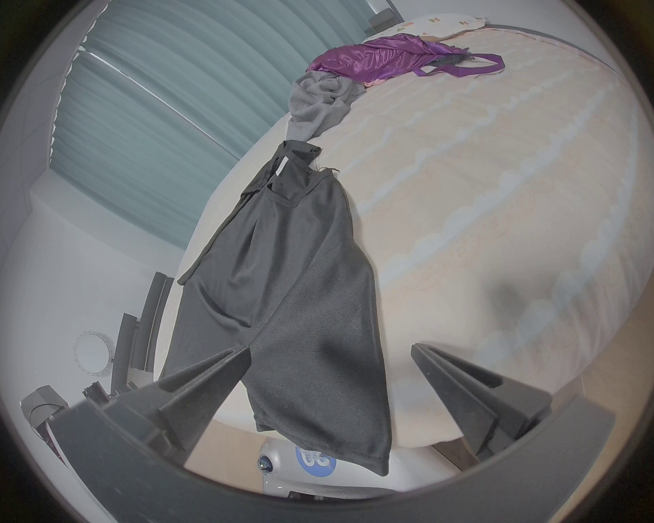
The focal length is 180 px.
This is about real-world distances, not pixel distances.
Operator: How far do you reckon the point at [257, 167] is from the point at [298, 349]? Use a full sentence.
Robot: Measured in 3D, the distance from the point at [257, 167] to the point at [298, 349] is 614 millimetres.
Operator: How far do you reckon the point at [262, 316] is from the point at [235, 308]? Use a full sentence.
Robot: Measured in 3D, the distance from the point at [262, 316] to the point at [235, 308] is 72 millimetres.
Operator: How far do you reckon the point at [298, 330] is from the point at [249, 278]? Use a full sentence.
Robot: Measured in 3D, the distance from the point at [298, 330] to the point at [249, 278] is 127 millimetres.
